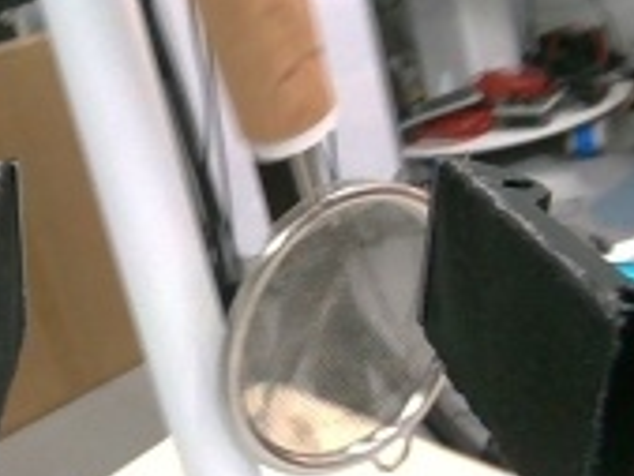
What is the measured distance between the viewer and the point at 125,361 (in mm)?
2080

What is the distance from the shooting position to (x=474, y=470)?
53.2 cm

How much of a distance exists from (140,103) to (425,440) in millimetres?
464

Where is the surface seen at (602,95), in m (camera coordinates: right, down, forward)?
(0.918, -0.479, 2.927)

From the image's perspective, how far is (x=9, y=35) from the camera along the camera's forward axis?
1924 millimetres

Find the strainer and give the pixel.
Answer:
[332, 350]

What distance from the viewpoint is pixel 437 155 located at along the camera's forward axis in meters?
2.820

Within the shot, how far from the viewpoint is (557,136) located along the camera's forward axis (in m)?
2.898

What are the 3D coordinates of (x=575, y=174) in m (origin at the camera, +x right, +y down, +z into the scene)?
(0.770, -0.202, 2.712)

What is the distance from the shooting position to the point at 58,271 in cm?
192.5

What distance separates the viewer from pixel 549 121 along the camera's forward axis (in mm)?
2831

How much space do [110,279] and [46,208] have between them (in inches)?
10.10

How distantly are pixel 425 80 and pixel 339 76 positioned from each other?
0.712 meters

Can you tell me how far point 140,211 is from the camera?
148 mm
